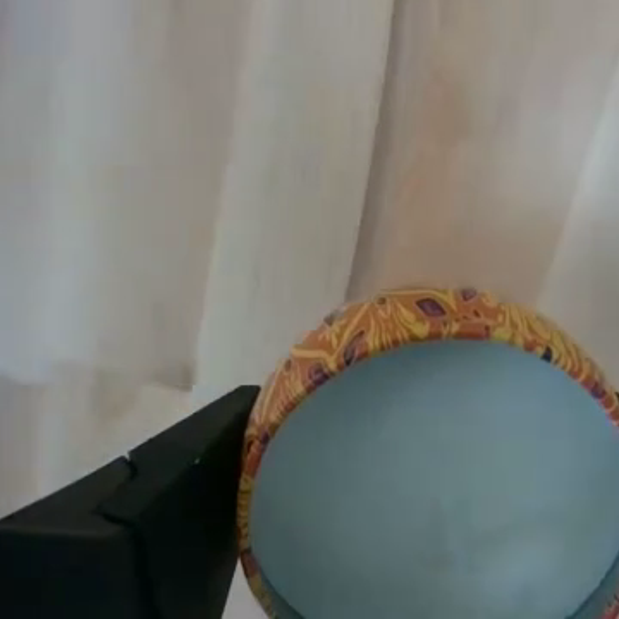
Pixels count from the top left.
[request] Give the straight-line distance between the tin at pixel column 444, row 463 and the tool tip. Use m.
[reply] Something like 0.025 m.
